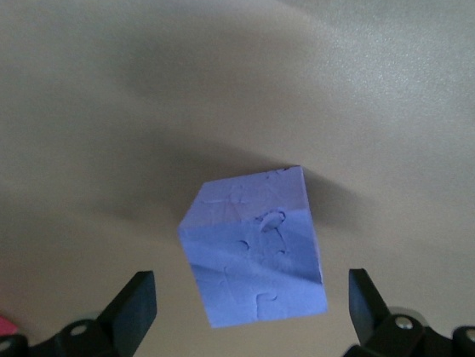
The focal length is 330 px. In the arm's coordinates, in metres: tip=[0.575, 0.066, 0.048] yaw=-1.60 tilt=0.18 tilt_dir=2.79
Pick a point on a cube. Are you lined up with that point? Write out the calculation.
Cube: at (255, 255)
Spot straight below the gripper: (252, 273)
Gap right in the image ≈ 0.003 m
Gap up in the image ≈ 0.015 m
Image right, in the arm's axes = (cos(yaw), sin(yaw)) = (cos(-1.60), sin(-1.60)) = (-0.029, -1.000)
Image up, in the arm's axes = (-sin(yaw), cos(yaw)) = (1.000, -0.029)
Move = gap right * image right + gap up * image up = 0.003 * (-0.029, -1.000) + 0.015 * (1.000, -0.029) = (0.015, -0.003) m
New position = tip + move = (0.575, 0.066) + (0.015, -0.003) = (0.590, 0.063) m
Distance to move = sqrt(0.015^2 + (-0.003)^2) = 0.015 m
Lined up (within 0.02 m)? 0.015 < 0.02, so yes
